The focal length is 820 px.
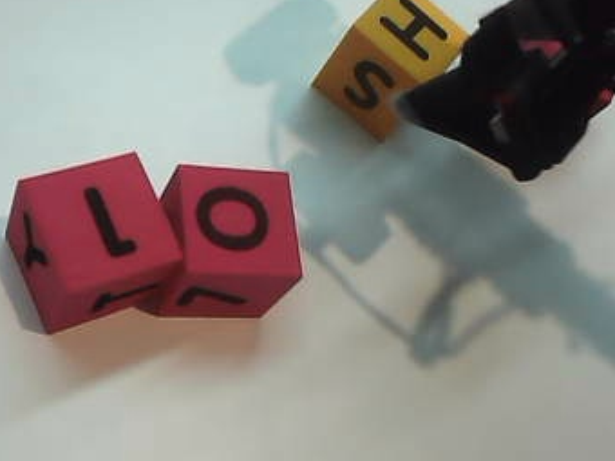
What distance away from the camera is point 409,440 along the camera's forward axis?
0.38 meters

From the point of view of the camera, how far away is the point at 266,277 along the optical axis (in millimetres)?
335

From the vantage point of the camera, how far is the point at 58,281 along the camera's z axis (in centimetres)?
29.6

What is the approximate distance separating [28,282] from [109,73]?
12.2 cm

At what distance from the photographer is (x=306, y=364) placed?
37.9cm

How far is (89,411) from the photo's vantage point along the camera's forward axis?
329mm

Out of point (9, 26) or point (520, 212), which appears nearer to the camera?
point (9, 26)

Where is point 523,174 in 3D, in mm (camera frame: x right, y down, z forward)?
(84, -22, 335)

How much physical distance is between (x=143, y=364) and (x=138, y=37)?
0.17 meters

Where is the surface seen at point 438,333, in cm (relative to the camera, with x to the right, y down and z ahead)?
(6.5, 5.2, 41.7)

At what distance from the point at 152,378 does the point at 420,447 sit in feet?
0.43

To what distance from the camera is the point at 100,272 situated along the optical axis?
0.30 m

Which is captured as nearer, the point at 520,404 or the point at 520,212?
the point at 520,404

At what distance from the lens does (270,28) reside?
0.46 m

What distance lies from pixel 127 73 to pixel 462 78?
0.530 feet

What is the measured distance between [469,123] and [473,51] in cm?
4.7

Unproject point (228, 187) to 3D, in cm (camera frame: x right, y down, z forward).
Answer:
(-3.3, -1.8, 34.3)

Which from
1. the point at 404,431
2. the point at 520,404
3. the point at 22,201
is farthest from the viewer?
the point at 520,404

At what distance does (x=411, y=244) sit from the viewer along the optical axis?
0.43 m

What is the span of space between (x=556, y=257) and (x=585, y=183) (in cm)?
6.0

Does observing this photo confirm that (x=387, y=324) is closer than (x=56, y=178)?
No

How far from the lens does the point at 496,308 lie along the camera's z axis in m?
0.44

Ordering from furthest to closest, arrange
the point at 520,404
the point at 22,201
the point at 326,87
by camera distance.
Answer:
1. the point at 326,87
2. the point at 520,404
3. the point at 22,201
